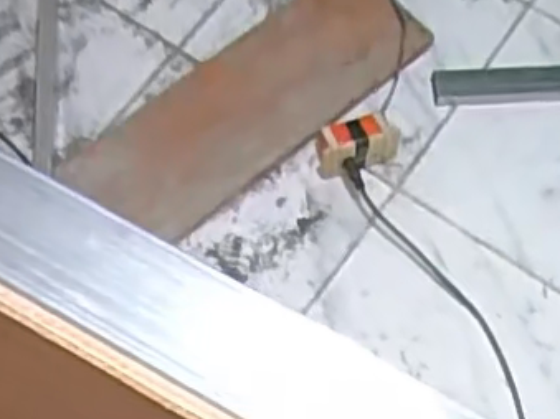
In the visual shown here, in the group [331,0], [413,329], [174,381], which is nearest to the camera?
[174,381]

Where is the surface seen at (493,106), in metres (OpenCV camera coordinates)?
(0.303, -0.146, 1.380)

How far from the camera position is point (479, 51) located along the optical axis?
142.1 centimetres

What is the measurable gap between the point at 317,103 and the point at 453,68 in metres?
0.211

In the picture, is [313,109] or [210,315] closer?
[210,315]

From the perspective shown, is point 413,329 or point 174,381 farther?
point 413,329

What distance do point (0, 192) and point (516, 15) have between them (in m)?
1.179

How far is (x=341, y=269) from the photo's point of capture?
4.240 feet

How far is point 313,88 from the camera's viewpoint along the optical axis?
1364mm

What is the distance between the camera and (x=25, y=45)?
1.428 meters

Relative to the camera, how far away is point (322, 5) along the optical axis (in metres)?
1.421

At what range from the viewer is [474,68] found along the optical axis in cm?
141.1

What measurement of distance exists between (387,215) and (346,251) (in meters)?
0.076

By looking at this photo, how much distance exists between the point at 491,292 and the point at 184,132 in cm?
47.6

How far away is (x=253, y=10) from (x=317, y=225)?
1.174ft

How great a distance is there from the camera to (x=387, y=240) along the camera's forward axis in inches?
51.28

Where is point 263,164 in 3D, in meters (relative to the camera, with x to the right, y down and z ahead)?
(-0.023, -0.062, 1.338)

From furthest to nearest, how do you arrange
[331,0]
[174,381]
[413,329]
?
[331,0], [413,329], [174,381]

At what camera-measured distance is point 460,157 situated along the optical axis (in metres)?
1.350

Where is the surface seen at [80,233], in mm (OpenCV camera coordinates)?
(-80, 10, 386)

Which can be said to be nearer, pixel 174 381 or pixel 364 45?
pixel 174 381

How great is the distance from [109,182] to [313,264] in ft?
0.976

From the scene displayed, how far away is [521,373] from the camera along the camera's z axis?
1227 millimetres
